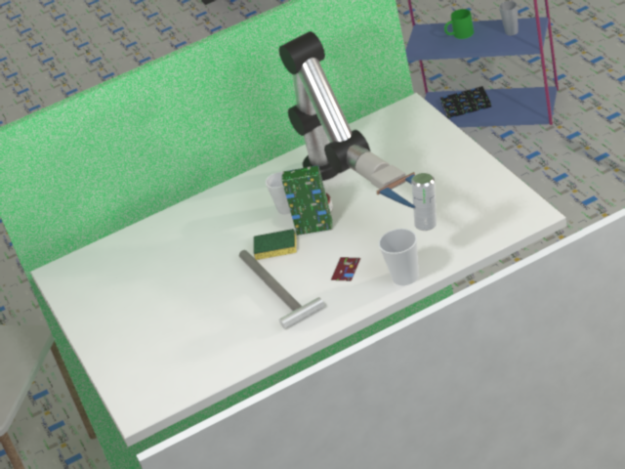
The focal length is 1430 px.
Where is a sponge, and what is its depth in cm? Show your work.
Position in the image: (274, 244)
Endpoints: (253, 248), (295, 240)
Span in pixels = sqrt((295 - 253)^2 + (248 - 240)^2) = 43 px
Actual span ≈ 10.8 cm
Distance from the camera = focal length * actual span / span in pixels = 1430 * 10.8 / 43 = 359.2 cm
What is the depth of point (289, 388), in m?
2.955
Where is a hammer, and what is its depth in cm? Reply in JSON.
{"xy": [282, 293], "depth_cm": 340.9}
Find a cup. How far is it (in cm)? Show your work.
Position in the image: (400, 255)
Endpoints: (397, 229), (400, 284)
Span in pixels = sqrt((400 - 397)^2 + (284 - 229)^2) = 55 px
Actual span ≈ 13.1 cm
Distance from the camera = focal length * actual span / span in pixels = 1430 * 13.1 / 55 = 340.6 cm
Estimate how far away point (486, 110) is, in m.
5.455
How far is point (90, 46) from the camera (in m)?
6.546
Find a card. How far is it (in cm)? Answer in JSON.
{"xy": [346, 269], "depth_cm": 346.8}
